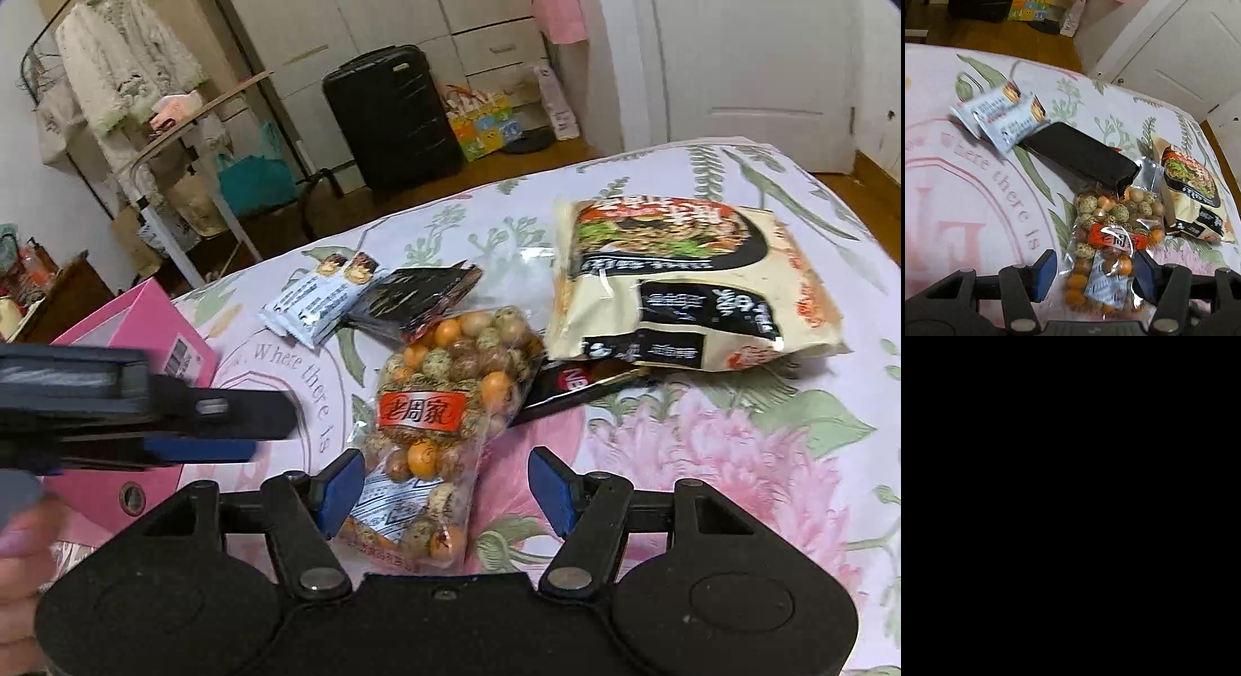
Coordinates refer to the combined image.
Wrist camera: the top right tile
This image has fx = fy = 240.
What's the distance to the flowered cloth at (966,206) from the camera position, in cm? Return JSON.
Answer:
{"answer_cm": 19.4}
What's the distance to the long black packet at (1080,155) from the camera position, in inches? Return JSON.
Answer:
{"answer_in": 9.8}
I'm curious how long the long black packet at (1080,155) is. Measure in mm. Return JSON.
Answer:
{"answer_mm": 118}
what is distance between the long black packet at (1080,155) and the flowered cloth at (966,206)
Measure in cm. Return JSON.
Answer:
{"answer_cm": 12.3}
